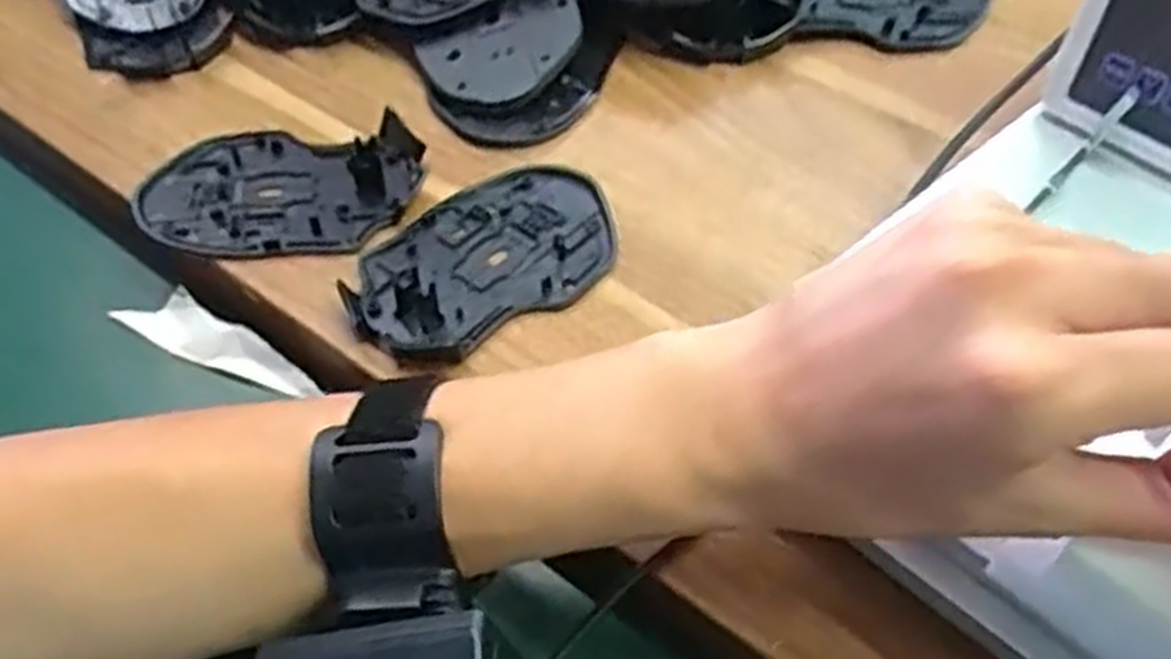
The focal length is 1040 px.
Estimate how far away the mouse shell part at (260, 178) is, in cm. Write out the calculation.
Opposite edges: (132, 216), (425, 172)
Real size ~ 12.1 cm
Size in the image = sqrt((425 - 132)**2 + (216 - 172)**2) = 296 px
Depth = focal length * real size / size in the image = 1040 * 12.1 / 296 = 42.5 cm
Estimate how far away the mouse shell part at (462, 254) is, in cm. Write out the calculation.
Opposite edges: (354, 332), (606, 202)
Real size ~ 10.9 cm
Size in the image = sqrt((606 - 354)**2 + (332 - 202)**2) = 284 px
Depth = focal length * real size / size in the image = 1040 * 10.9 / 284 = 39.9 cm
